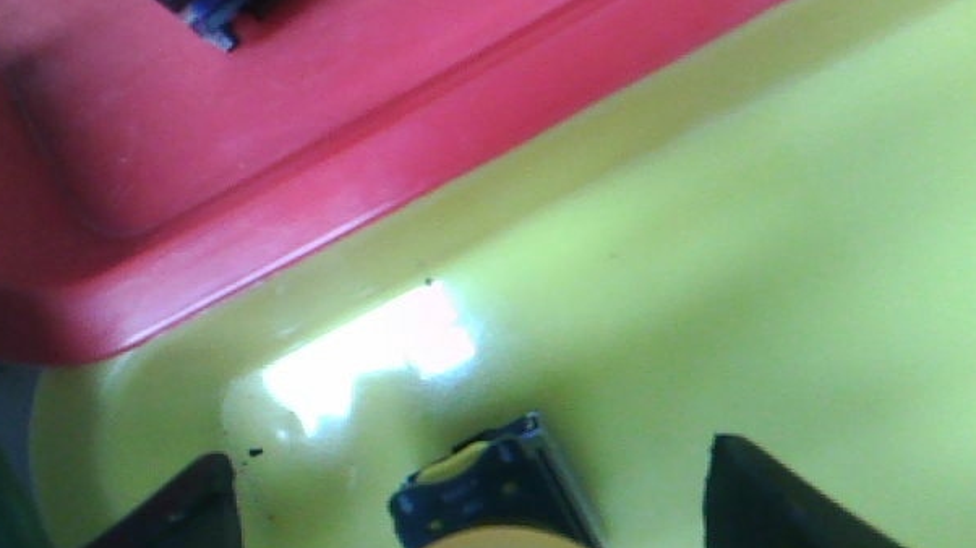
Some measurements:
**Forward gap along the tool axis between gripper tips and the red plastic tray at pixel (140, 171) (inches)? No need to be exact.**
The forward offset of the red plastic tray at pixel (140, 171) from the gripper's fingertips along the gripper's pointing direction is 3in.

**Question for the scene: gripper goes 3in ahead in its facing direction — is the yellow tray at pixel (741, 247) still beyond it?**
nope

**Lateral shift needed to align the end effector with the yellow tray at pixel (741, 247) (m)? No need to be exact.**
The off-center distance of the yellow tray at pixel (741, 247) from the gripper centerline is 0.05m right.

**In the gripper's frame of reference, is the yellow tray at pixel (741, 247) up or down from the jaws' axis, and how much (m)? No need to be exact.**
The up/down offset of the yellow tray at pixel (741, 247) from the tool axis, in gripper coordinates, is 0.02m up.

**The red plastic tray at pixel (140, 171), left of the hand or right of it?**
From the hand's current position, the red plastic tray at pixel (140, 171) is to the left.

